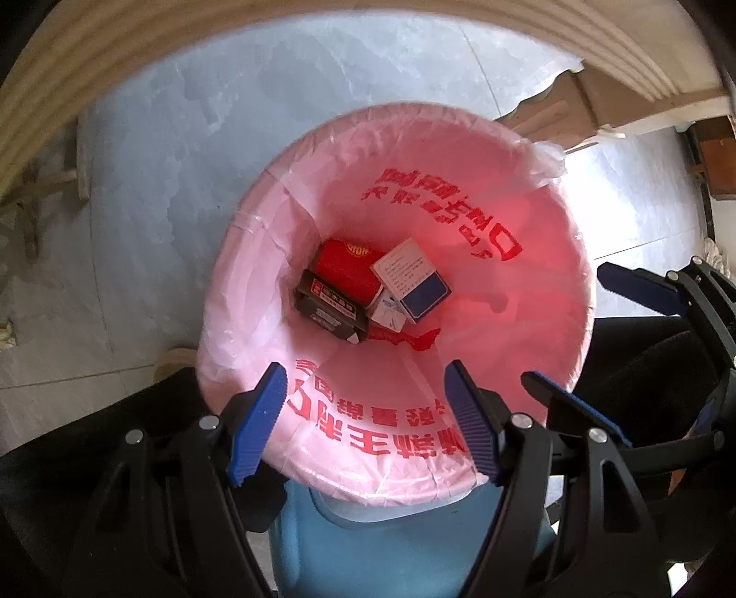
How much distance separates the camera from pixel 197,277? 37.0 cm
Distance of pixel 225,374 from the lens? 12.4 cm
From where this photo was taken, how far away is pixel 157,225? 34.6 cm
